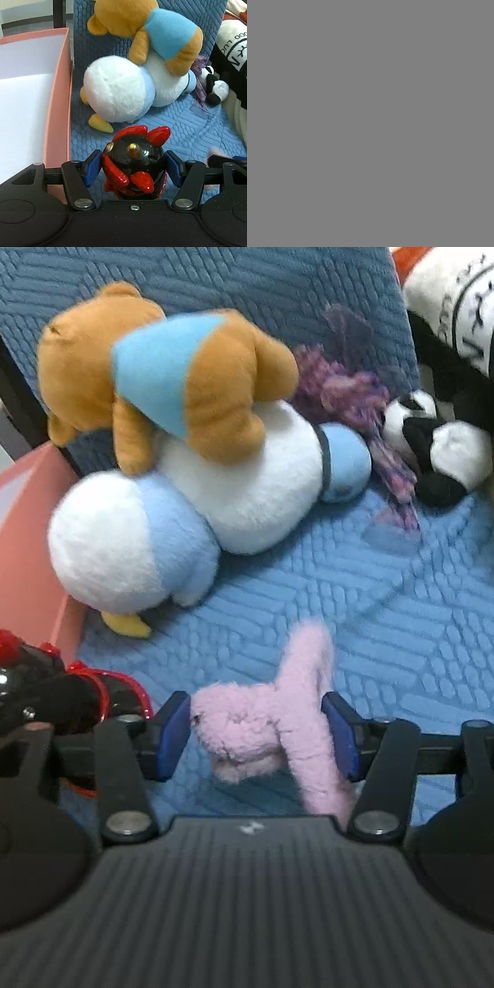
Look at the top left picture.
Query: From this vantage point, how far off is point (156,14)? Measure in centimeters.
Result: About 21.8 cm.
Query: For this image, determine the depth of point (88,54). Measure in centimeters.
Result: That's 35.3 cm.
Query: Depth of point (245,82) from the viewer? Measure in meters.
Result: Approximately 0.295 m.
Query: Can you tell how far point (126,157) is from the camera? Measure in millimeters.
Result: It's 127 mm away.
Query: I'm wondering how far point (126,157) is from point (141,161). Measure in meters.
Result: About 0.011 m apart.
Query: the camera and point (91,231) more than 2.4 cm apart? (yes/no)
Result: Yes
